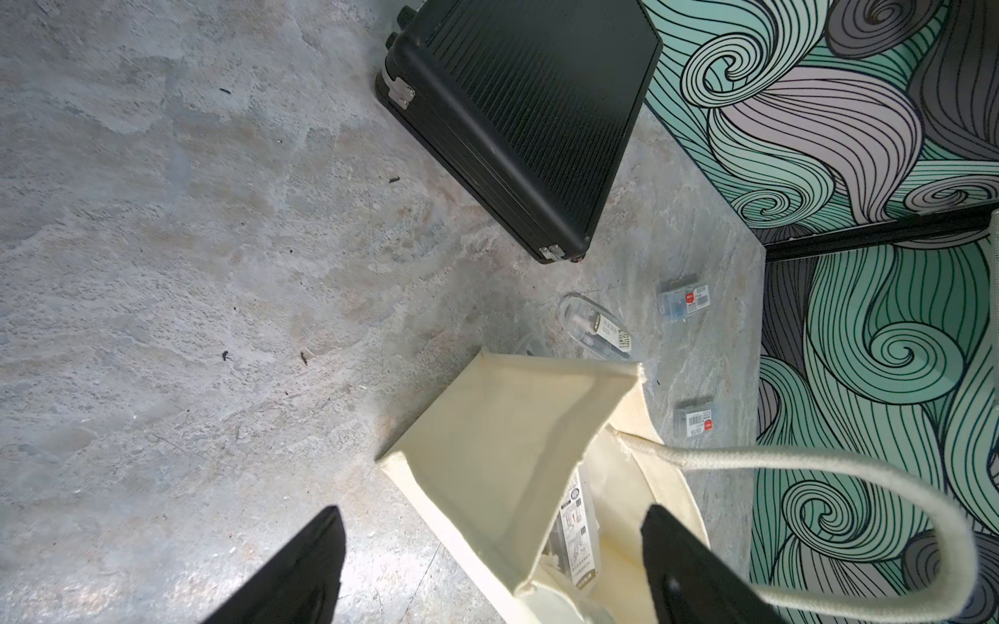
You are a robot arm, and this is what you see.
how much left or right till im lined up with the black briefcase at 515,83
Report lengths in inches. Format: JSON Use signs: + is right. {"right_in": 0.7}
How far forward is the black briefcase at 515,83, measured from the fingertips along where the gripper points? Report lengths in inches. Format: JSON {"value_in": 10.4}
The gripper tips — how far from the canvas bag at 480,464? Report lengths in inches. Format: JSON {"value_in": 4.4}
